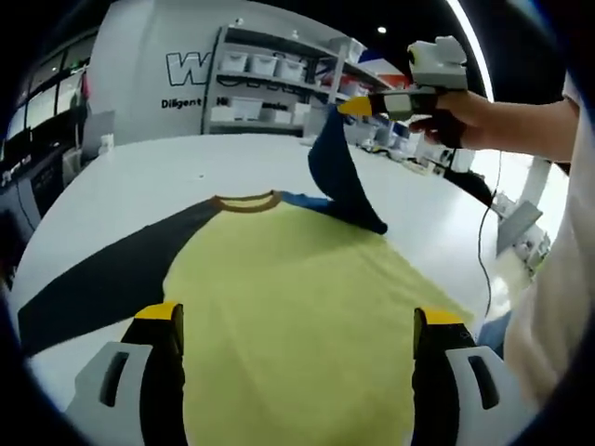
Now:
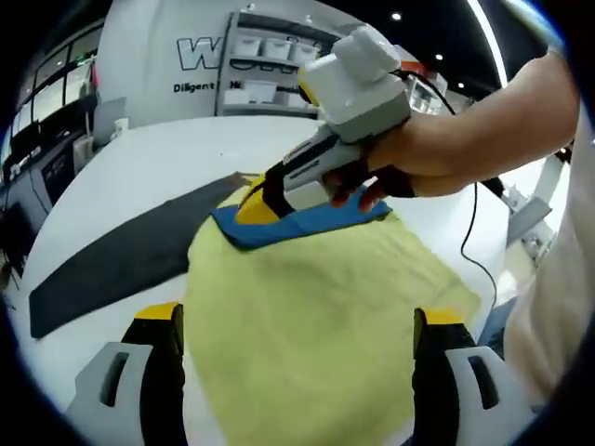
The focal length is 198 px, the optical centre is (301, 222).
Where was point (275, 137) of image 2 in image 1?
[258, 156]
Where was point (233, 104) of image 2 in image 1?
[220, 121]
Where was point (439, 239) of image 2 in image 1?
[426, 256]
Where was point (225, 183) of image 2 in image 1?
[204, 207]
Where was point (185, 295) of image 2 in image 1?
hidden
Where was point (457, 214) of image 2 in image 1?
[445, 227]
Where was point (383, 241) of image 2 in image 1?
[366, 263]
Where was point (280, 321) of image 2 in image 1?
[258, 352]
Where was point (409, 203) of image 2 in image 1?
[394, 220]
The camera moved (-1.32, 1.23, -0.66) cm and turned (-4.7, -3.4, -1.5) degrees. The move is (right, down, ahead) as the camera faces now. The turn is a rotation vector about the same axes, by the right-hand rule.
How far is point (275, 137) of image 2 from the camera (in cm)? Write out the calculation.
In image 1: (258, 156)
Lens distortion: too large to triangulate
Depth ≈ 62.8 cm
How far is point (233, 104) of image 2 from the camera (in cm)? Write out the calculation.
In image 1: (220, 121)
Lens distortion: too large to triangulate
Depth ≈ 170.0 cm
